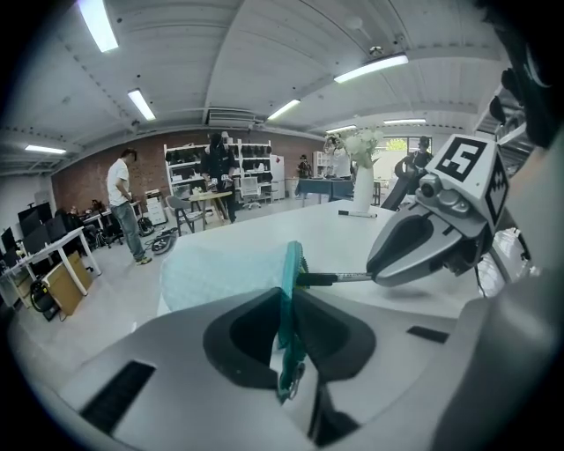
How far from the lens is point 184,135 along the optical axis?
2.881 m

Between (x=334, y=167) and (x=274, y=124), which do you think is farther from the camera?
(x=274, y=124)

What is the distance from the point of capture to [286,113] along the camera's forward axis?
3.394 meters

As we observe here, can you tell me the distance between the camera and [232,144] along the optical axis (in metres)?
3.301

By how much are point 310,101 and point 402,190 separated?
11.807ft

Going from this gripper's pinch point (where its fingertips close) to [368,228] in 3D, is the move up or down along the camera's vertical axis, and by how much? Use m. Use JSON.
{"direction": "up", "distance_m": 0.041}

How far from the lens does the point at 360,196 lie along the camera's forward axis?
0.479 metres

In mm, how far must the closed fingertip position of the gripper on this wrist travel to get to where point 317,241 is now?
210

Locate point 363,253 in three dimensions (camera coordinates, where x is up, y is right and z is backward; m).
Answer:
(-0.060, 0.164, -0.250)

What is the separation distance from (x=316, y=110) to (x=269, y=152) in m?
1.989

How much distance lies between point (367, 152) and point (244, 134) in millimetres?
4491

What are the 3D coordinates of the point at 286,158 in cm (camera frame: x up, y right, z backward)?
(247.7, 8.8, -463.6)

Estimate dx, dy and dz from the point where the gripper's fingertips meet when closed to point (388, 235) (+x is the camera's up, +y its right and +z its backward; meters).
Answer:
(0.040, 0.119, -0.028)

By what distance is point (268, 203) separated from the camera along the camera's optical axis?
4243mm

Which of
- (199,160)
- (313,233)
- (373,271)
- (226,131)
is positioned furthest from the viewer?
(226,131)

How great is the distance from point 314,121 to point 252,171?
2.906 metres

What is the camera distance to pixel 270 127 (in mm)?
3970

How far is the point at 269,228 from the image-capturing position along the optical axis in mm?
394

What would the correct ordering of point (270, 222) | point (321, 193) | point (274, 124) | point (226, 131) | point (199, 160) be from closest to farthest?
1. point (270, 222)
2. point (321, 193)
3. point (199, 160)
4. point (226, 131)
5. point (274, 124)

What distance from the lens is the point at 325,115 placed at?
3.541 meters

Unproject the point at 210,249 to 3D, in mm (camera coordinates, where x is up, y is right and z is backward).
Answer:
(-60, -177, -290)

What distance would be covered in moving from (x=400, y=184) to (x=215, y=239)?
127.6 cm

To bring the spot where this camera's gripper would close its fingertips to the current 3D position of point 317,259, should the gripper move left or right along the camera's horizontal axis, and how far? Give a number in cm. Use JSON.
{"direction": "right", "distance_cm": 5.6}

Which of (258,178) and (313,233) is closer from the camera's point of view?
(313,233)

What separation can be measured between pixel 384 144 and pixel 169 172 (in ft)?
24.116

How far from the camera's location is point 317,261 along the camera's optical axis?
0.240 metres

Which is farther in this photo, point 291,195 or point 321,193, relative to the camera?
point 291,195
